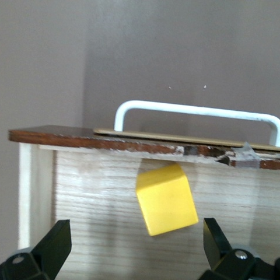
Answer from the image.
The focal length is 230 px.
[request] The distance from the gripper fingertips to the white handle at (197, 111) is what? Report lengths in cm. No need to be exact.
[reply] Approximately 11 cm.
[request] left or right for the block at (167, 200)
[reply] Looks like right.
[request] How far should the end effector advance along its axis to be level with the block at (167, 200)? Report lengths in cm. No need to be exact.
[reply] Close to 4 cm.
